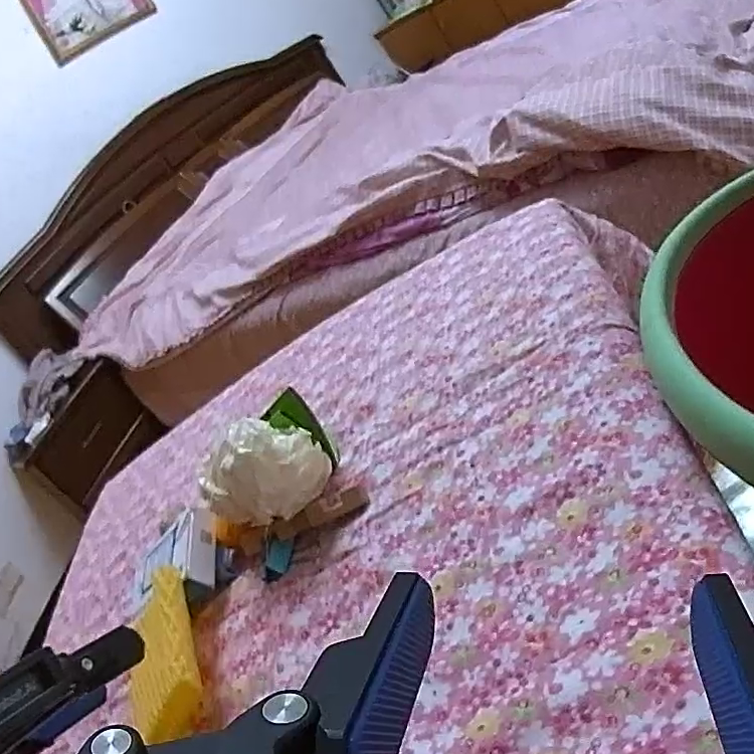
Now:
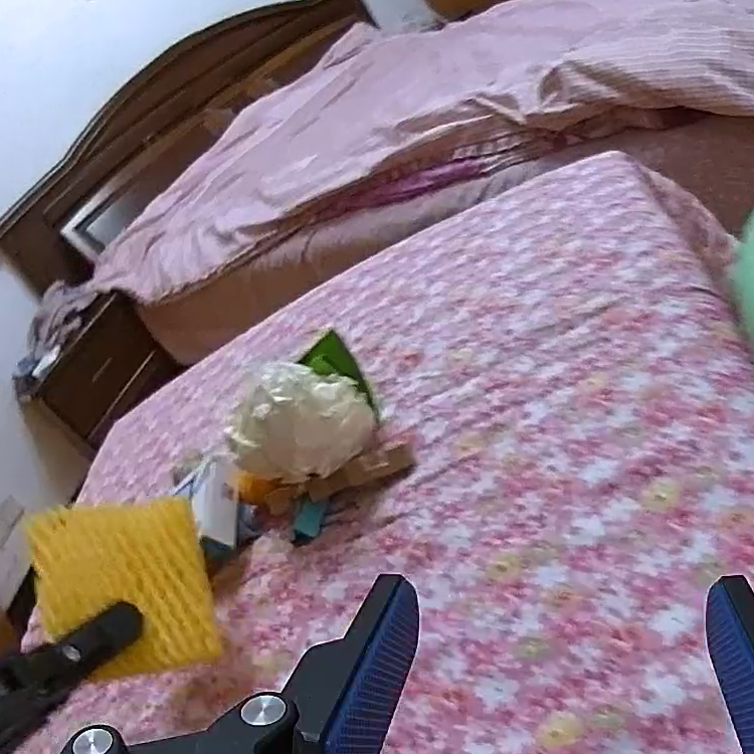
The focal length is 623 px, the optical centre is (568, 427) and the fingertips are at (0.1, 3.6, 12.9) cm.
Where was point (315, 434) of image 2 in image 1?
[276, 480]
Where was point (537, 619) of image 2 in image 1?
[467, 630]
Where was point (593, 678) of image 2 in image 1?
[512, 677]
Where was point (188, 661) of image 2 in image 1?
[178, 688]
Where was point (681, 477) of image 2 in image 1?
[588, 496]
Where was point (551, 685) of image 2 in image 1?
[478, 686]
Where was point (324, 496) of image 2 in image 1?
[290, 536]
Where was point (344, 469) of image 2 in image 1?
[305, 511]
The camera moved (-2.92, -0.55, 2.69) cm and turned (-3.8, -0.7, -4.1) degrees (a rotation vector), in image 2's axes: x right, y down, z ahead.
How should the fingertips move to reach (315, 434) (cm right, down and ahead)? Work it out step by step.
In image 1: (276, 480)
Lens distortion: too large to triangulate
Estimated depth ≈ 24.4 cm
Right of the camera ≈ -10.5 cm
Down from the camera ≈ 0.3 cm
Offset = (right, down, depth) - fingertips = (-10.5, 0.3, 24.4) - (0.1, 3.6, 12.9) = (-10.6, -3.3, 11.5) cm
If I closed now, would that point be between the fingertips? no
